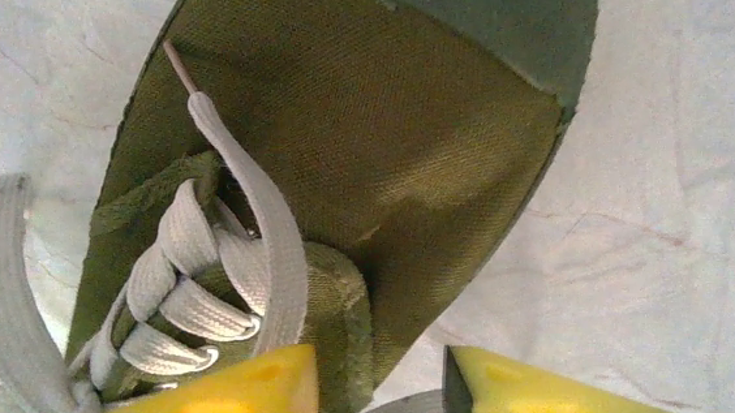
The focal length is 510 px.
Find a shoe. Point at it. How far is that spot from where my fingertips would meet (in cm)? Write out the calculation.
Where the fingertips would meet: pixel (381, 372), depth ≈ 9.3 cm
Shoe: pixel (351, 108), depth ≈ 11.9 cm
Forward = object depth - fingertip depth = 11.9 - 9.3 = 2.6 cm
Right of the fingertips ≈ -0.7 cm
Down from the fingertips ≈ -5.1 cm
Straight-line distance = sqrt(forward^2 + right^2 + down^2) = sqrt(2.6^2 + (-0.7)^2 + (-5.1)^2) = 5.8 cm
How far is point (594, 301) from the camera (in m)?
0.154
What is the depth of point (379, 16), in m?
0.112
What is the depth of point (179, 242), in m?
0.112
